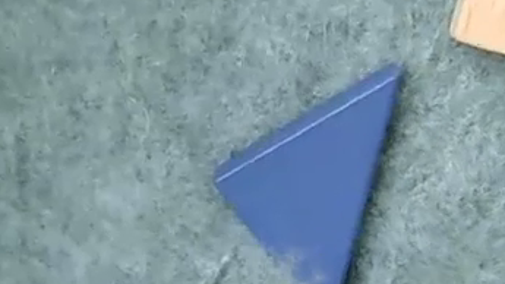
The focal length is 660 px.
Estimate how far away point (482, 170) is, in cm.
15.3
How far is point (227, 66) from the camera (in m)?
0.144
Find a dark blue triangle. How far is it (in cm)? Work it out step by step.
Position in the image: (299, 186)
Edge pixels: (228, 159), (366, 198)
Size in pixels = √((366 - 228)² + (198 - 159)²) = 143 px
True size ≈ 3.2 cm
Depth = focal length × true size / size in pixels = 660 × 3.2 / 143 = 14.8 cm
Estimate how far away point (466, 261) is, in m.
0.162
